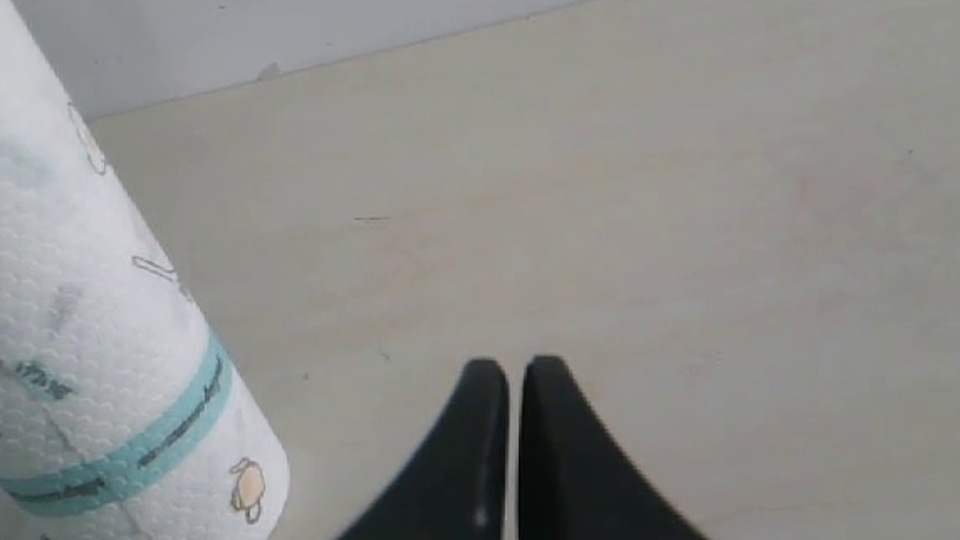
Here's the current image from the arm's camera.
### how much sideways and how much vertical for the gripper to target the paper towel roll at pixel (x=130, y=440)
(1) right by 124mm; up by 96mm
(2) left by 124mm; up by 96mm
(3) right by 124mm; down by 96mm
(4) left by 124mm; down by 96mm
4

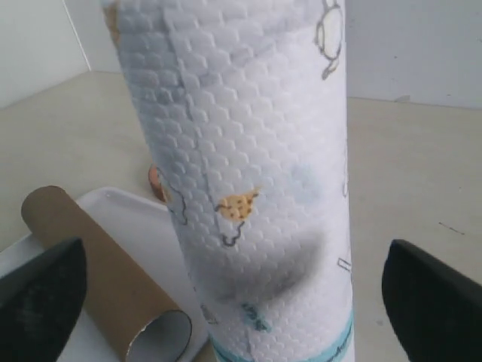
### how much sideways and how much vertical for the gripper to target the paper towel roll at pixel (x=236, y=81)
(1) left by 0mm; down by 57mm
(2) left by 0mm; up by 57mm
2

